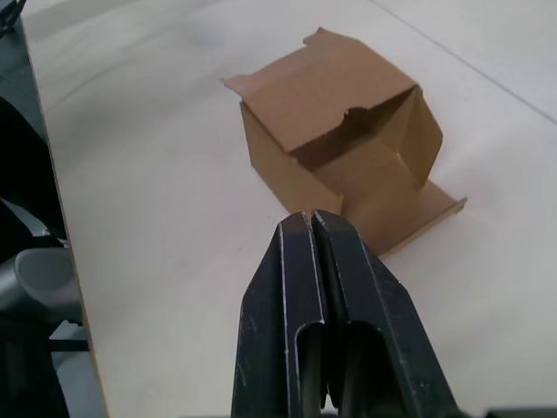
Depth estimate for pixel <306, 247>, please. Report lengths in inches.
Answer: 3 inches
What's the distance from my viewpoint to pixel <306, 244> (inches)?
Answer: 3 inches
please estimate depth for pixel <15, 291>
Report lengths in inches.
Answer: 16 inches
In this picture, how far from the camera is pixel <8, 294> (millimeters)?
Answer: 397 millimeters
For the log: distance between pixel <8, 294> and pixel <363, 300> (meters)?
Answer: 0.47 meters
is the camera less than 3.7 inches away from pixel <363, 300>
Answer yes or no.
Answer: yes
